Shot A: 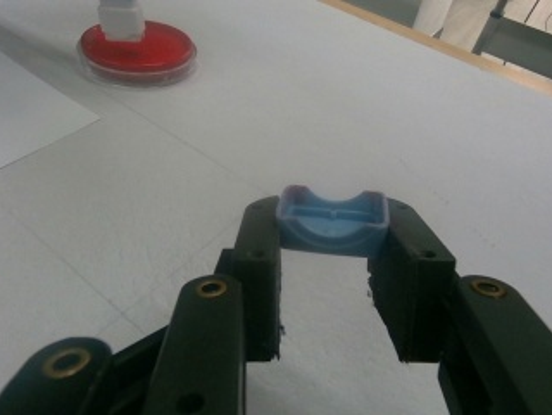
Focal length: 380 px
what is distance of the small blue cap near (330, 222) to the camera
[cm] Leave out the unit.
9.3
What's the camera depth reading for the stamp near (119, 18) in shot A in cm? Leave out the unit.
24.3
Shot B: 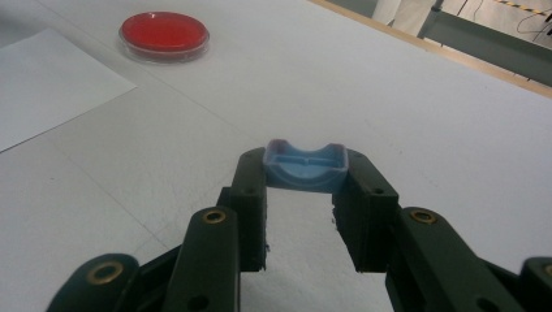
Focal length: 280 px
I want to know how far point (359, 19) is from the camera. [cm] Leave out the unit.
46.5
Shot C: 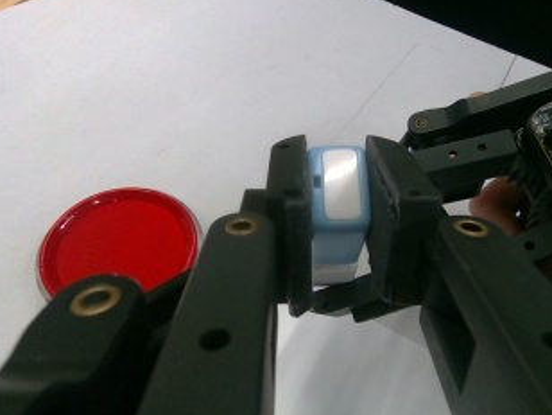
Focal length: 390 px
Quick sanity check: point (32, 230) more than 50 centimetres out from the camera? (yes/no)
no
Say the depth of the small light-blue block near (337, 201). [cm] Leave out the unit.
10.4
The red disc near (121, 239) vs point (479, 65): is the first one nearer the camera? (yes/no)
yes
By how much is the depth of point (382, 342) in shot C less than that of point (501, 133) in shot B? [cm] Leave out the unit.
6.4
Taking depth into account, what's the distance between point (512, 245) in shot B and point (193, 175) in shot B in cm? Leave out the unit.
20.3
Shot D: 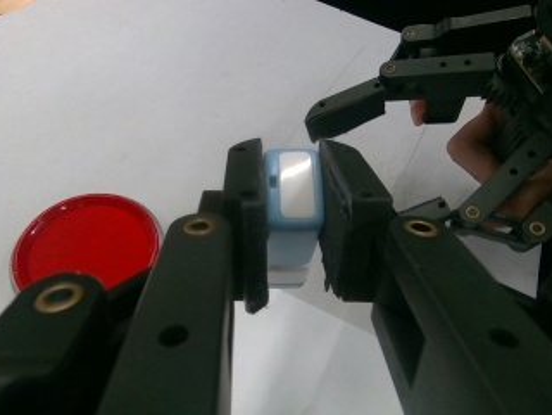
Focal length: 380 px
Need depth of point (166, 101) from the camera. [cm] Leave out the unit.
30.2
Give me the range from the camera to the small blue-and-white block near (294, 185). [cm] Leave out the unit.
10.7
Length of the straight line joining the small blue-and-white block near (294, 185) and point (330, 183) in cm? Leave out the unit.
1.1
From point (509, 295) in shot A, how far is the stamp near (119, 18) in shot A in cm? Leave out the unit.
26.5
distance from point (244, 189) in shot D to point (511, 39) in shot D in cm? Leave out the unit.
16.0
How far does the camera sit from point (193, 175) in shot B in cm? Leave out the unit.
17.3
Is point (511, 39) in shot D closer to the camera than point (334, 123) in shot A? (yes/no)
yes
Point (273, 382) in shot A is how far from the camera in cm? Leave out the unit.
13.6
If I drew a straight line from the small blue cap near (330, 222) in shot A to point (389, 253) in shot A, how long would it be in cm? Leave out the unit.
1.6
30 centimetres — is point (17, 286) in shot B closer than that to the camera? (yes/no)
yes
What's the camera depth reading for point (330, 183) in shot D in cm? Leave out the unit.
10.1
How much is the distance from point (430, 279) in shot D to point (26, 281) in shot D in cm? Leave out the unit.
19.6
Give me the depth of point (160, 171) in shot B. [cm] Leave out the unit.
17.1
